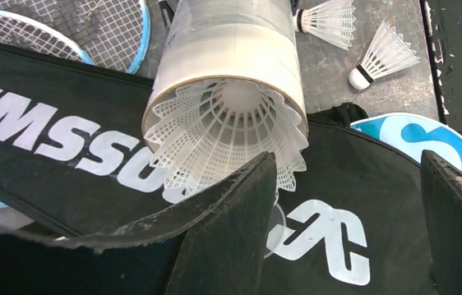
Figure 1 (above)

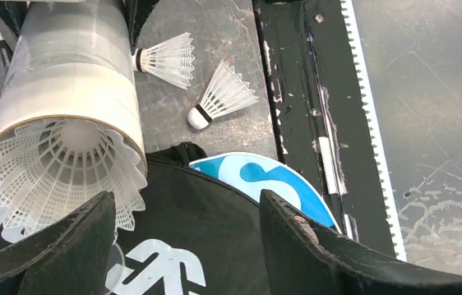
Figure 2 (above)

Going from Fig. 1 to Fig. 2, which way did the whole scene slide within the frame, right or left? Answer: left
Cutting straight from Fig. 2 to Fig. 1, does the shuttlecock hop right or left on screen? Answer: right
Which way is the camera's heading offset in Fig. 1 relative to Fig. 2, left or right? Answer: left
